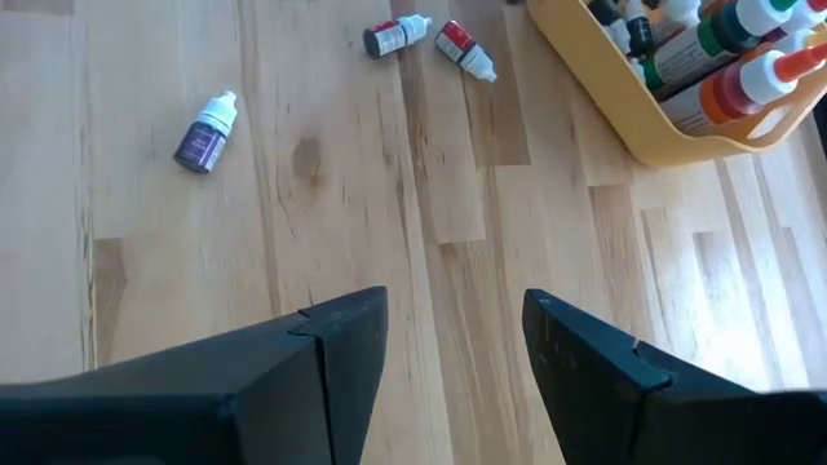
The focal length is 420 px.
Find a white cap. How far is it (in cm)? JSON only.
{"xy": [220, 111], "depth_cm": 22.7}
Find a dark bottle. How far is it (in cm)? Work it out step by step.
Position in the image: (197, 155)
Endpoints: (188, 169), (232, 93)
Span in the image = √((232 − 188)² + (169 − 93)²) = 88 px
Physical span ≈ 5.0 cm
Distance = focal length × physical span / span in the image = 420 × 5.0 / 88 = 23.9 cm
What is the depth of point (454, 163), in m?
0.280
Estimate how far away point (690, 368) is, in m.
0.064
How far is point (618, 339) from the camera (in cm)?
7.5
